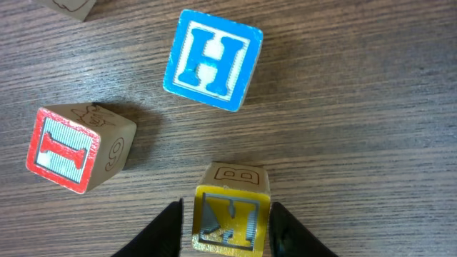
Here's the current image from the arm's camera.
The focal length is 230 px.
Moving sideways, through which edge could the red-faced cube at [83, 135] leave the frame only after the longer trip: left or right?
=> right
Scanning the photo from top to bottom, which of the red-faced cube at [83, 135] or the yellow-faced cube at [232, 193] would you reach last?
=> the yellow-faced cube
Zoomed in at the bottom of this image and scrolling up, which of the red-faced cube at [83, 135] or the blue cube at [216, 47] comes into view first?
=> the red-faced cube
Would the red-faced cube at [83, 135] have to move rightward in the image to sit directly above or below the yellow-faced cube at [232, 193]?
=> yes
